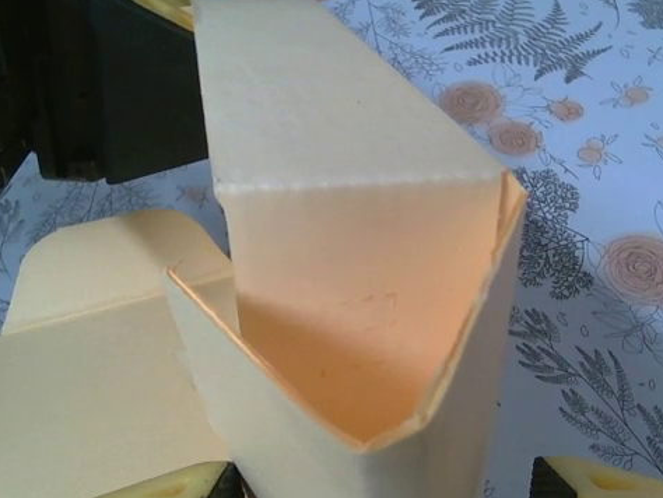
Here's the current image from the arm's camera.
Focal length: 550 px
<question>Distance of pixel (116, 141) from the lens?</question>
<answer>18.0 centimetres.</answer>
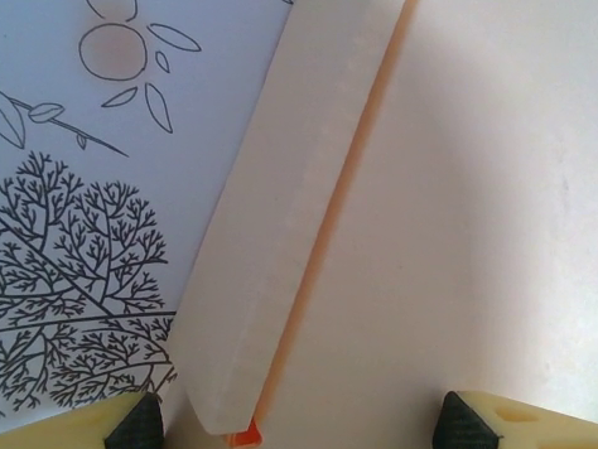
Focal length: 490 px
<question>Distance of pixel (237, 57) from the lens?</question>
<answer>10.8 centimetres.</answer>
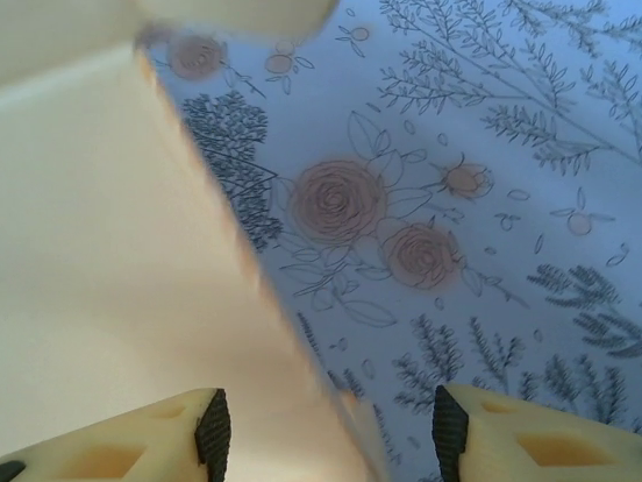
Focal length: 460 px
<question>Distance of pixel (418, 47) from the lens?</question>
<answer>21.4 centimetres.</answer>
